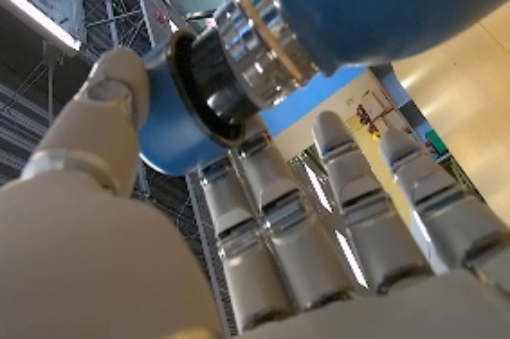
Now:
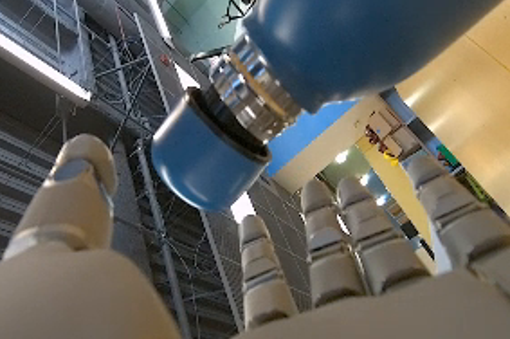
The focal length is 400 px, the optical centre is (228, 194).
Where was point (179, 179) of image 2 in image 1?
moved
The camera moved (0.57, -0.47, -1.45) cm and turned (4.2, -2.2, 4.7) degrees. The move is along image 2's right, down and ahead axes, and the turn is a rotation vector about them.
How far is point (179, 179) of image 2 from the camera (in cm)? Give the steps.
In image 1: it moved, so can't triangulate
Depth ≈ 15.0 cm
